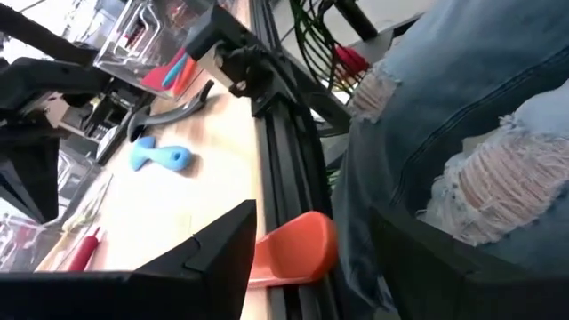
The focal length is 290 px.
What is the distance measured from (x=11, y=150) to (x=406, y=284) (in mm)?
296

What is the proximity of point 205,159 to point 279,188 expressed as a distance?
10.8cm

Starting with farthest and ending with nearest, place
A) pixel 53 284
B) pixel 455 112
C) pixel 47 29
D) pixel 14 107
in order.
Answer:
pixel 47 29 → pixel 455 112 → pixel 14 107 → pixel 53 284

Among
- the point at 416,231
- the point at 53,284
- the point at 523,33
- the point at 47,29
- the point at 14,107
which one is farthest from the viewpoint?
the point at 47,29

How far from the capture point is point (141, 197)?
1.034 ft

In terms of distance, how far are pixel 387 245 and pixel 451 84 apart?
1.124 feet

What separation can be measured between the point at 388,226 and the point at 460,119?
1.143 feet

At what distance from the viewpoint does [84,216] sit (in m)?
0.481

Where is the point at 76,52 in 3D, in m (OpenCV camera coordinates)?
(-0.415, -0.217, 0.563)

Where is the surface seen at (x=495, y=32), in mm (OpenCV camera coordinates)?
(228, -143, 312)

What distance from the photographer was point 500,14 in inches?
11.96

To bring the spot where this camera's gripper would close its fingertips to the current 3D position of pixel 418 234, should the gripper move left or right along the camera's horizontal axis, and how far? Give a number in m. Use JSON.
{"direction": "right", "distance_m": 0.025}

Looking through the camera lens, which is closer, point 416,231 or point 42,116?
point 416,231

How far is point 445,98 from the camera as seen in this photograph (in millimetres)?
367

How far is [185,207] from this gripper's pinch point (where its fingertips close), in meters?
0.130

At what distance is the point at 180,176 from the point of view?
25.1 centimetres

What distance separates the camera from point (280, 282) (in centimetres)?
9.4

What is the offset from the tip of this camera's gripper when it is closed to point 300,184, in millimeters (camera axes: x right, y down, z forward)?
(-5, -10, 13)

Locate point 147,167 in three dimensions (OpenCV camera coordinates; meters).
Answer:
(-0.177, 0.006, 0.362)

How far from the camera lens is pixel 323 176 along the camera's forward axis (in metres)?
0.132

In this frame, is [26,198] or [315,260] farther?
[26,198]

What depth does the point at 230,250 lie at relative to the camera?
0.243ft

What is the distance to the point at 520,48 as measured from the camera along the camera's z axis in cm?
30.5

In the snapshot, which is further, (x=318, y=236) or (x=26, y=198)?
(x=26, y=198)

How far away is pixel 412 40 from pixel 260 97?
1.013 ft

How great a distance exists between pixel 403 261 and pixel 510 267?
0.026 metres

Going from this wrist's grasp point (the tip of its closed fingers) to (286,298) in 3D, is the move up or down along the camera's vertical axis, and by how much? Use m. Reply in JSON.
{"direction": "down", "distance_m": 0.025}
